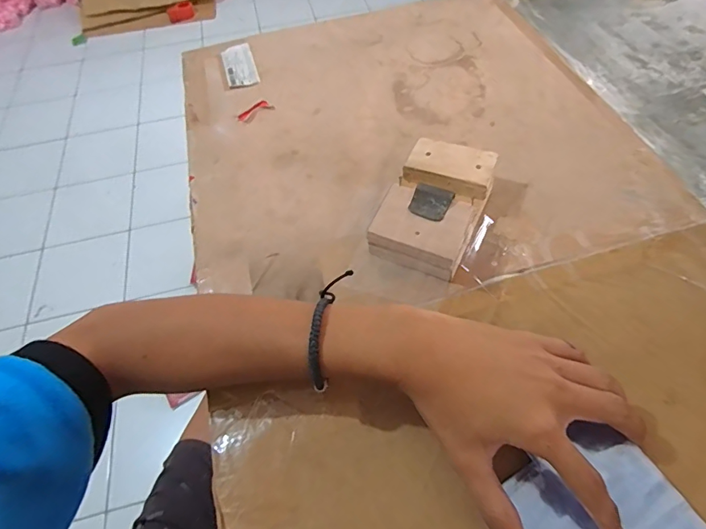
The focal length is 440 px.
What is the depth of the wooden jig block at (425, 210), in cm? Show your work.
Edges: (460, 144), (405, 266)
Real size ≈ 12.0 cm
Size in pixels = √((460 − 405)² + (266 − 144)²) = 134 px
Depth = focal length × real size ÷ size in pixels = 440 × 12.0 ÷ 134 = 39.4 cm
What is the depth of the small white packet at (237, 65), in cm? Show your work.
Edges: (234, 45), (245, 87)
Real size ≈ 5.7 cm
Size in pixels = √((245 − 234)² + (87 − 45)²) = 43 px
Depth = focal length × real size ÷ size in pixels = 440 × 5.7 ÷ 43 = 58.3 cm
